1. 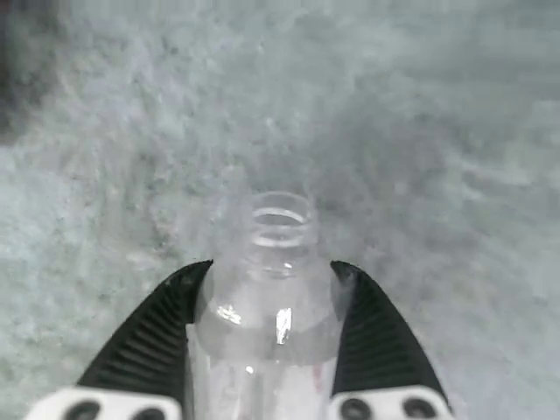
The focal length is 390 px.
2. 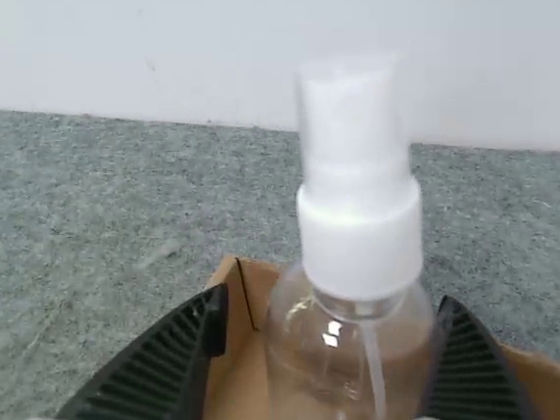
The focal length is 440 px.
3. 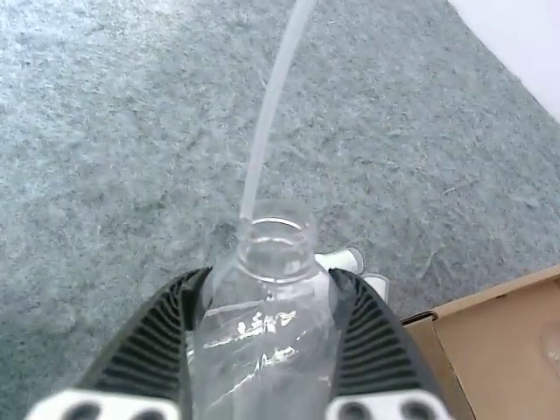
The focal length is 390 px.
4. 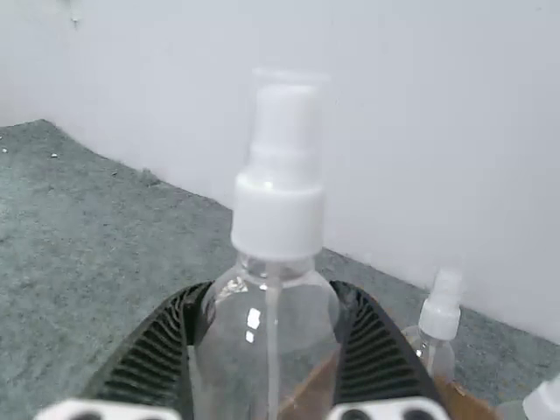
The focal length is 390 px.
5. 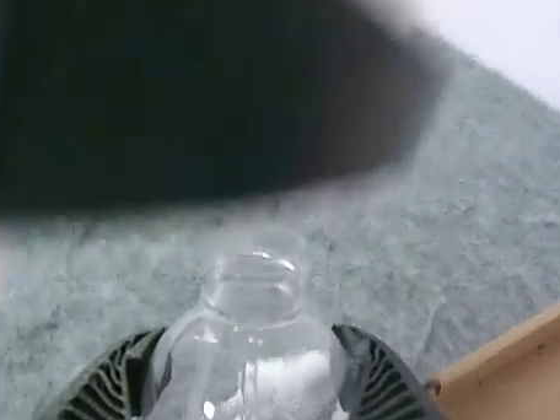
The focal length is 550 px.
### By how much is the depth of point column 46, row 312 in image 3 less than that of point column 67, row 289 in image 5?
59 millimetres

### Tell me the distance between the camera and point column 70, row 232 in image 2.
About 253 millimetres

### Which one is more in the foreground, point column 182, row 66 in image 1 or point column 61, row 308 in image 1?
Point column 182, row 66 in image 1

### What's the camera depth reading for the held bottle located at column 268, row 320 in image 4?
About 102 millimetres

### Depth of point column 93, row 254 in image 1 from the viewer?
About 146 millimetres

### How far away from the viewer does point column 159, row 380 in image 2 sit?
About 92 millimetres

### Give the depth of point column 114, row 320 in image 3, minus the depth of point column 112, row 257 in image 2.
-32 millimetres

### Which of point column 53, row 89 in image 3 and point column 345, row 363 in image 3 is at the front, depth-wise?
Point column 345, row 363 in image 3

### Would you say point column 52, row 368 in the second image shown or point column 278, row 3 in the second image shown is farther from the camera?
Point column 278, row 3 in the second image shown

